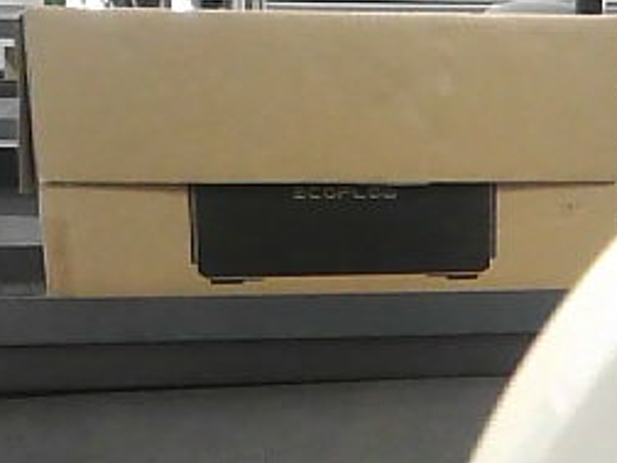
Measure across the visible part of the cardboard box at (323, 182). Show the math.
True size ≈ 20.8 cm
Edge pixels: (322, 291), (327, 12)
Size in pixels = sqrt((327 - 322)^2 + (291 - 12)^2) = 279 px
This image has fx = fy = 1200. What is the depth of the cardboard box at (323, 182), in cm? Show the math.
Depth = focal length * true size / size in pixels = 1200 * 20.8 / 279 = 89.5 cm
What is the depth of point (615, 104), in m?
0.936
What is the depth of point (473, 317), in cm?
94.6
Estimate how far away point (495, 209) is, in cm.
94.7
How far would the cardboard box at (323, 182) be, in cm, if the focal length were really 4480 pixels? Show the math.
Depth = focal length * true size / size in pixels = 4480 * 20.8 / 279 = 334.0 cm
